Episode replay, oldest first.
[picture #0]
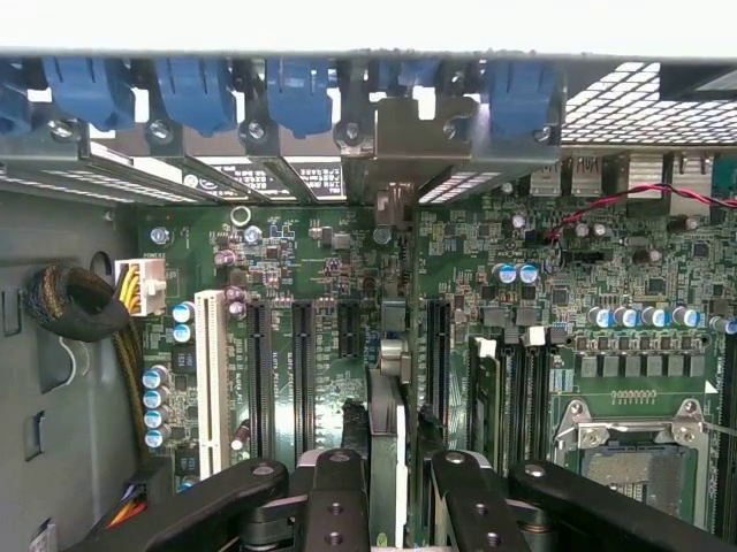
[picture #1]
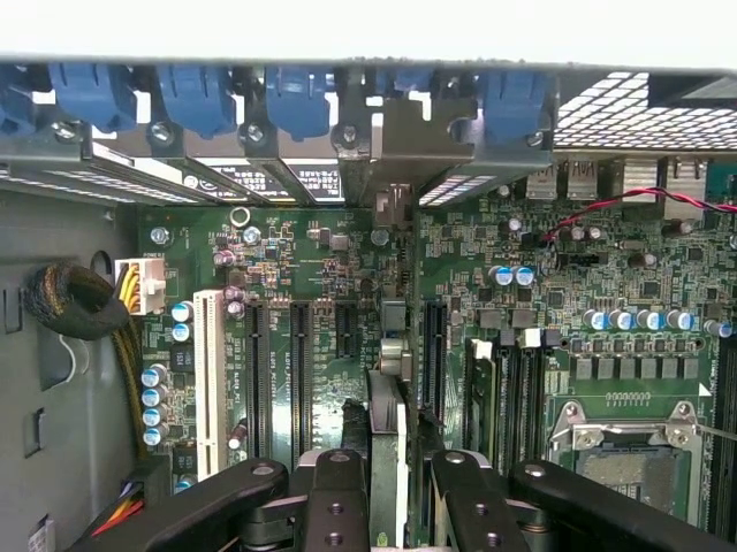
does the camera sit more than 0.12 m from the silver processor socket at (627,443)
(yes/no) Yes.
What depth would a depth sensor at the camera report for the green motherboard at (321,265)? 0.209 m.
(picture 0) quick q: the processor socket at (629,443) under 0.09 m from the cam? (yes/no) No.
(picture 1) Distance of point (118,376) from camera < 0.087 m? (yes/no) No.
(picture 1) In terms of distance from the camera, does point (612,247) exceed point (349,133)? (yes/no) Yes.
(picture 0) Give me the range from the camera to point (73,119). 0.093 m.
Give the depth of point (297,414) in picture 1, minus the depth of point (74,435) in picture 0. 0.043 m.
